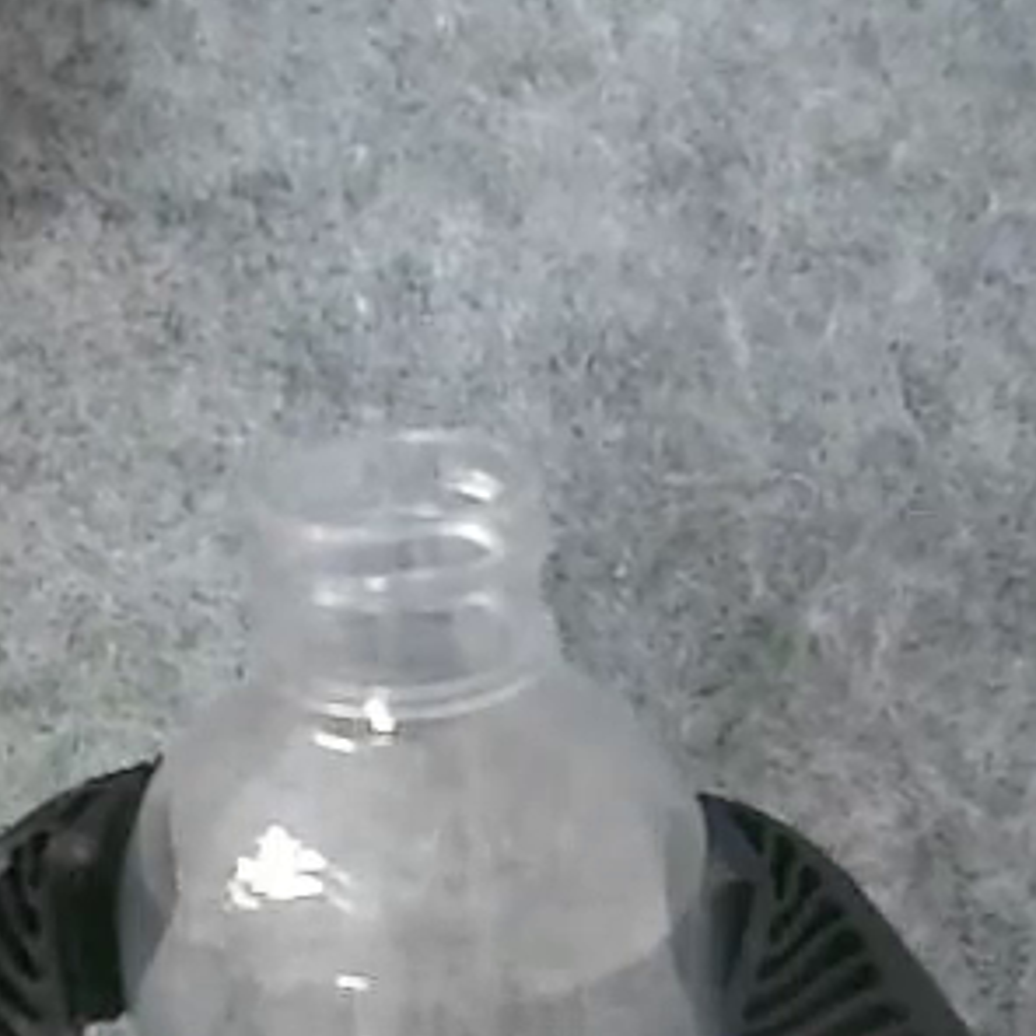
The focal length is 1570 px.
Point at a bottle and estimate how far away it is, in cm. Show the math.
Location: (421, 978)
Opposite edges: (124, 924), (705, 924)
Apparent span = 705 - 124 = 581 px
Real span ≈ 4.6 cm
Depth = focal length · real span / apparent span = 1570 · 4.6 / 581 = 12.4 cm
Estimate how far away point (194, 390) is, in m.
0.193
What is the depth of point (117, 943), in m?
0.125
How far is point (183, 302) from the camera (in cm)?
19.5
